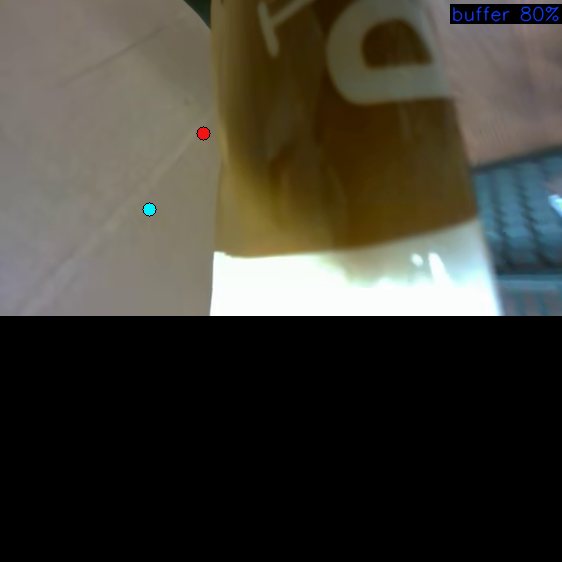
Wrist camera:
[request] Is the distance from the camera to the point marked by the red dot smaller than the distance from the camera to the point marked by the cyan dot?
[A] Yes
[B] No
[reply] [B] No
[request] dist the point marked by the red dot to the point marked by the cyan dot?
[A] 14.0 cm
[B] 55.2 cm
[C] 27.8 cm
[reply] [A] 14.0 cm
